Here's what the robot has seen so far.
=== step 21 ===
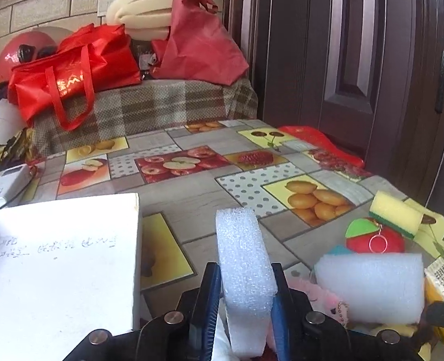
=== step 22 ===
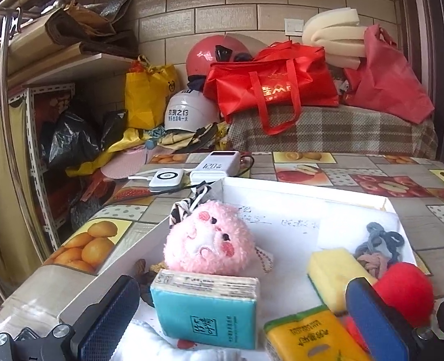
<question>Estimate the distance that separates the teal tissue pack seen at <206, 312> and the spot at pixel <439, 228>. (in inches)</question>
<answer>14.3</answer>
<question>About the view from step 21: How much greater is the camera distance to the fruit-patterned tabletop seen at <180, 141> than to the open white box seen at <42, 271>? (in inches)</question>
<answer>14.7</answer>
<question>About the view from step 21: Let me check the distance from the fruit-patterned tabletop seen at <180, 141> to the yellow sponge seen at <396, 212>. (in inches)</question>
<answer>19.0</answer>
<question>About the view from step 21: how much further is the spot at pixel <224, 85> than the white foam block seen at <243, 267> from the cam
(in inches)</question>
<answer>25.8</answer>
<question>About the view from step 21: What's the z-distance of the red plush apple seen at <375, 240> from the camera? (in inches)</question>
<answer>8.1</answer>
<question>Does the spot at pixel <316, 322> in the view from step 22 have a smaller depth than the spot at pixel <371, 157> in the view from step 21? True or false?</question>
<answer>true</answer>
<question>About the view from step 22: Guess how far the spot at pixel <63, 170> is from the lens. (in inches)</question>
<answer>37.7</answer>
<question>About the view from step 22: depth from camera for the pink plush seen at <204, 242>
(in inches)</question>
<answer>7.3</answer>
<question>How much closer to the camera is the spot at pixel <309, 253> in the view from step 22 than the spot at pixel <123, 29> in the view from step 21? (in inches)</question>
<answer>14.1</answer>
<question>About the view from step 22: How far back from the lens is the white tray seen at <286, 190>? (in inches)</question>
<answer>13.4</answer>
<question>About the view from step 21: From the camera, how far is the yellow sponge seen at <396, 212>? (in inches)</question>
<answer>8.1</answer>
